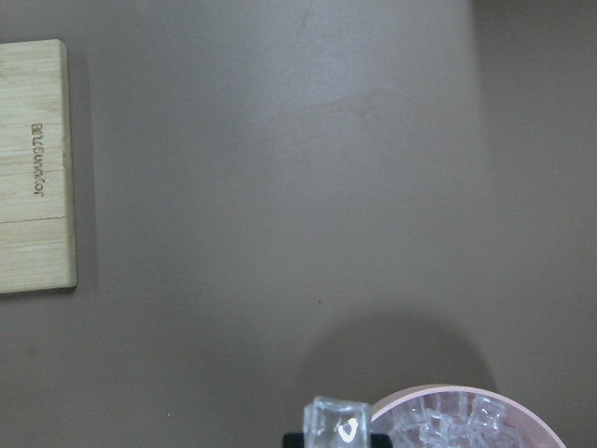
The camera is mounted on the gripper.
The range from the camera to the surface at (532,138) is 17.2 inches.
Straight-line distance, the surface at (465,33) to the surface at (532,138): 5.1 inches.
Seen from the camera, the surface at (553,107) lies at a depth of 17.4 inches.
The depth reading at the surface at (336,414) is 6.1 inches.
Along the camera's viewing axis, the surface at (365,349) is 16.1 inches out.
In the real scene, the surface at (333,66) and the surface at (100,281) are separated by 12.3 inches, point to point.
